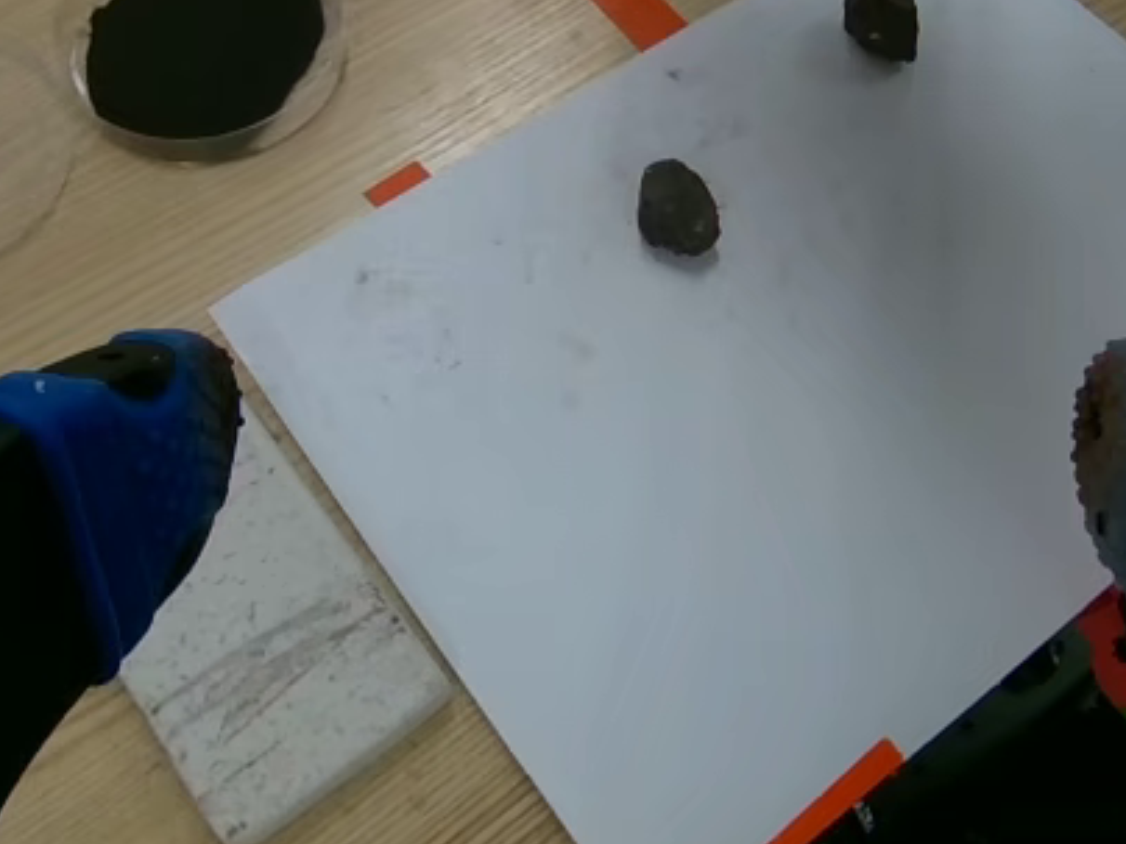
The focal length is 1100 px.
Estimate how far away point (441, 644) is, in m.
0.282
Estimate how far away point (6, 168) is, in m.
0.334
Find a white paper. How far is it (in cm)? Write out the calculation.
Location: (779, 430)
Opposite edges: (638, 59), (1044, 639)
Size in the image = √((1044 − 638)² + (639 − 59)²) = 708 px
True size ≈ 21.4 cm
Distance = focal length × true size ÷ size in the image = 1100 × 21.4 ÷ 708 = 33.2 cm
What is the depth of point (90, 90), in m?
0.345
